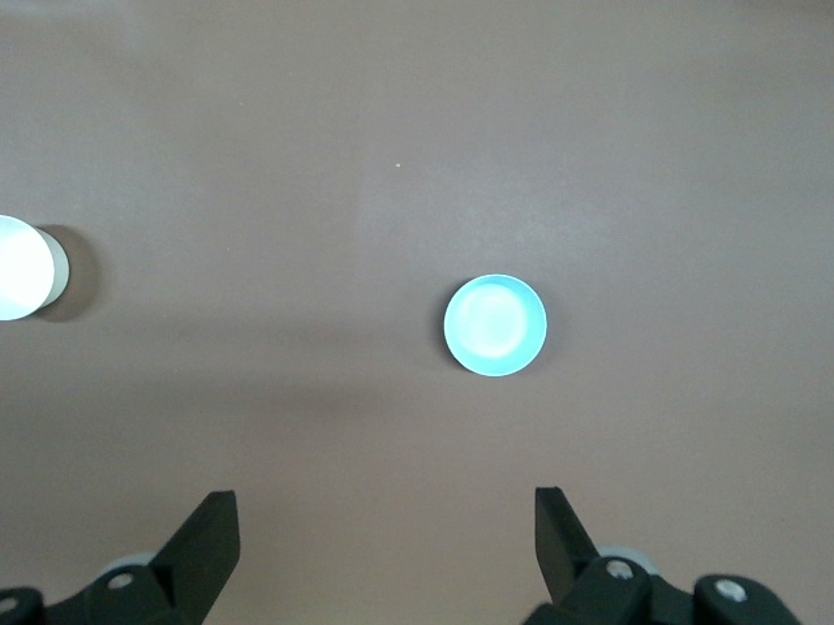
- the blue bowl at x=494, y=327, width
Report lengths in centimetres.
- 12.2 centimetres.
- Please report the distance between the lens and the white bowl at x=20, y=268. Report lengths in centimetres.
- 58.2 centimetres.
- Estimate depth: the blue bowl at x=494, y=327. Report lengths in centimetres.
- 62.0 centimetres.
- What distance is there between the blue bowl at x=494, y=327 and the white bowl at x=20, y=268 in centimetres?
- 56.3 centimetres.
